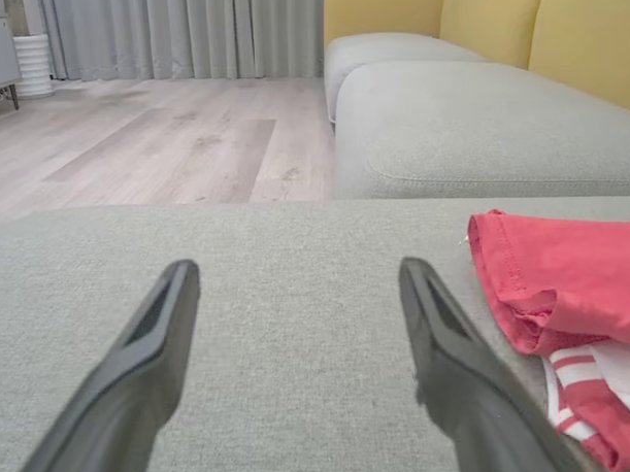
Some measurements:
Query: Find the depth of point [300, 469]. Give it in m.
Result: 0.205 m
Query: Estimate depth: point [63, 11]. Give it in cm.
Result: 349.0 cm
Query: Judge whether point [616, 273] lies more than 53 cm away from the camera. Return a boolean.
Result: false
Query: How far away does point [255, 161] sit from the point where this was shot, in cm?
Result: 181.4 cm
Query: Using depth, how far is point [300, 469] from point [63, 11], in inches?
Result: 162.1 in
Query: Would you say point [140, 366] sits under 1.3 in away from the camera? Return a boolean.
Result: false
